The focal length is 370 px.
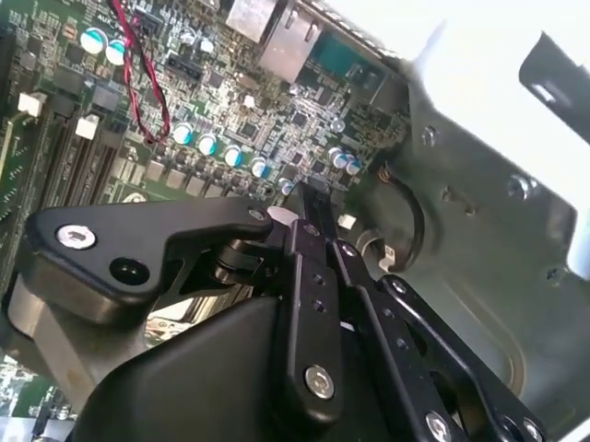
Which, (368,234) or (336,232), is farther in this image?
(368,234)

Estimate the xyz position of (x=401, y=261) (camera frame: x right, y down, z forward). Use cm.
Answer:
(5.3, 2.0, 17.9)

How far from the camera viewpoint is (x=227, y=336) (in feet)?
0.236

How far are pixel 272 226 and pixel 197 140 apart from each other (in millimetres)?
89

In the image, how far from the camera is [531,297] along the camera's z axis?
12.1cm

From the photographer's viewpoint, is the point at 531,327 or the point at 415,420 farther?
the point at 531,327

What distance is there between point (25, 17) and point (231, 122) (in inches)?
3.51

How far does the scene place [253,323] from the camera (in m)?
0.079

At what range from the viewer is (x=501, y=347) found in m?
0.129

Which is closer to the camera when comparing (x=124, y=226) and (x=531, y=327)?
(x=124, y=226)

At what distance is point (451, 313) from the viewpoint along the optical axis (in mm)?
154

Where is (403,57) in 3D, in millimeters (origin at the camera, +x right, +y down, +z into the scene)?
(41, -61, 136)

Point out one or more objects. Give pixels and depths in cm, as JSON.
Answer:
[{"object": "motherboard", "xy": [230, 110], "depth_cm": 17.7}]

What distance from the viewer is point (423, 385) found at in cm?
7.3

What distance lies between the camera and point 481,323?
0.458 feet

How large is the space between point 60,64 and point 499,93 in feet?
0.551

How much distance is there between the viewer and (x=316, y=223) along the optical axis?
13.0cm

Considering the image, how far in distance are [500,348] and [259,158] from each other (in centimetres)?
13.6
